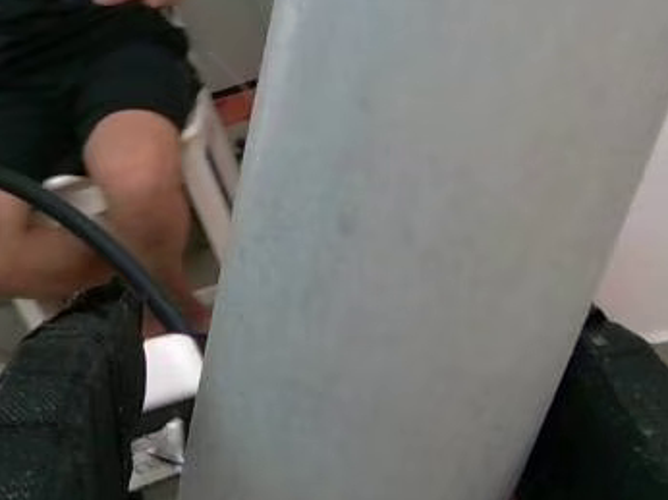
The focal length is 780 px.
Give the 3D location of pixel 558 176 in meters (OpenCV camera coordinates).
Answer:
(0.018, -0.006, 0.065)

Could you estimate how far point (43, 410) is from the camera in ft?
0.240

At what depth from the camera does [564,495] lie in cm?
8.3

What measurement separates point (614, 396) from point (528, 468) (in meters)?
0.019

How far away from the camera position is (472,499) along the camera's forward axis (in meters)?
0.078

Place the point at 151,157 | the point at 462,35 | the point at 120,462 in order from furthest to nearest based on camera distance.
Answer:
the point at 151,157 > the point at 120,462 > the point at 462,35

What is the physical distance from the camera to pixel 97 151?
3.321ft

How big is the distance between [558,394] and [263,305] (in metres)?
0.033

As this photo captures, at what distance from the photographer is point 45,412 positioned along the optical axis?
0.239 feet

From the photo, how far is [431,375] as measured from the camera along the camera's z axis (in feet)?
0.228

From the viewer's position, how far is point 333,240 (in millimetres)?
68

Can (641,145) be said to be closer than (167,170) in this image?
Yes

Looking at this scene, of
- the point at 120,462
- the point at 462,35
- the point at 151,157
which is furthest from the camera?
the point at 151,157

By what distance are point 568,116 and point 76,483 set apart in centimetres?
5.4

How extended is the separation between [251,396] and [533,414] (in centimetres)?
2.7

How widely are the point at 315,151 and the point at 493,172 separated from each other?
0.015 metres

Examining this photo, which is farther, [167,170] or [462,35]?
[167,170]

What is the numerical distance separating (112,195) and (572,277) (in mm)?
966

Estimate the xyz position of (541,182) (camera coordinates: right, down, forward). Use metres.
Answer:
(0.016, -0.005, 0.065)

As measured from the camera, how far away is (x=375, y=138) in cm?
6.4

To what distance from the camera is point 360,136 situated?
0.065m

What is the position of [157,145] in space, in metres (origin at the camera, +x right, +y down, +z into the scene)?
(-0.234, -0.137, 1.008)

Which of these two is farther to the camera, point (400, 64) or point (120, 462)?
point (120, 462)
